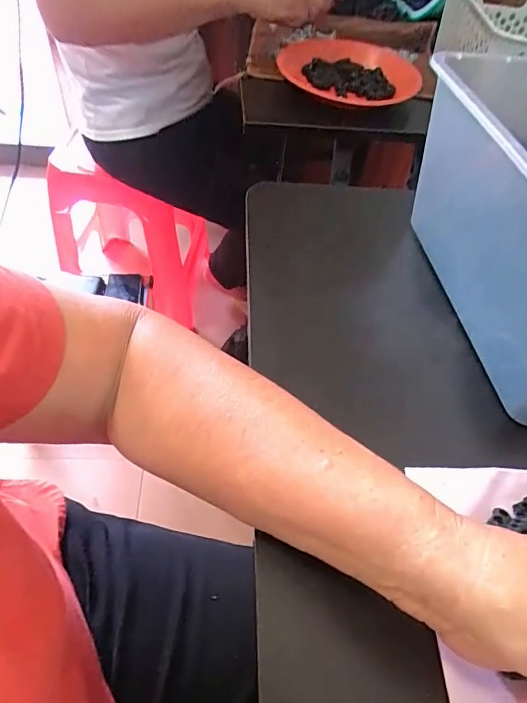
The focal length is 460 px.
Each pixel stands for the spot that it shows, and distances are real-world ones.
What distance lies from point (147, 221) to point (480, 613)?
1.08 meters

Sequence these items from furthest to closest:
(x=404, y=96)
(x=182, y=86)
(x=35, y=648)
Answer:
(x=182, y=86), (x=404, y=96), (x=35, y=648)

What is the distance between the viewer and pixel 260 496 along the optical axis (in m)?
0.23

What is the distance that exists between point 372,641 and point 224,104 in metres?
0.81

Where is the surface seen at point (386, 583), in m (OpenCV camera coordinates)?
(0.053, 0.101, 0.198)

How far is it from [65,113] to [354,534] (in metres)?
1.73

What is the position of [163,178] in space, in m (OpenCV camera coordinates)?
(-0.208, -0.360, 0.950)

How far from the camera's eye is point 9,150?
1.65 metres

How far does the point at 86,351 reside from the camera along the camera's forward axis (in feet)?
0.81

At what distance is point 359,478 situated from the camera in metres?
0.21

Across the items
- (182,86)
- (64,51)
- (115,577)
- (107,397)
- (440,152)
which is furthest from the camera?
(182,86)

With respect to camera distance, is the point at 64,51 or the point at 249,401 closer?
the point at 249,401

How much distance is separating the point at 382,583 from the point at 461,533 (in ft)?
0.14

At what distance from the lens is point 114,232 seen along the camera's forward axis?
149.4 centimetres

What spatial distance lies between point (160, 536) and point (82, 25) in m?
0.65

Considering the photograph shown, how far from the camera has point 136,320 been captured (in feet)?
0.93

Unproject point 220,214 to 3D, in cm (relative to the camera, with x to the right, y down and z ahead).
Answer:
(-9.7, -30.6, 102.3)

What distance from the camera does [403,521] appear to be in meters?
0.19

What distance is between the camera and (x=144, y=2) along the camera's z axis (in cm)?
49.6

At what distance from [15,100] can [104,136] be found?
5.061ft

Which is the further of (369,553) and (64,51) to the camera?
(64,51)

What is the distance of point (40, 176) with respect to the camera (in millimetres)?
1734

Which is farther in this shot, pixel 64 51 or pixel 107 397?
pixel 64 51
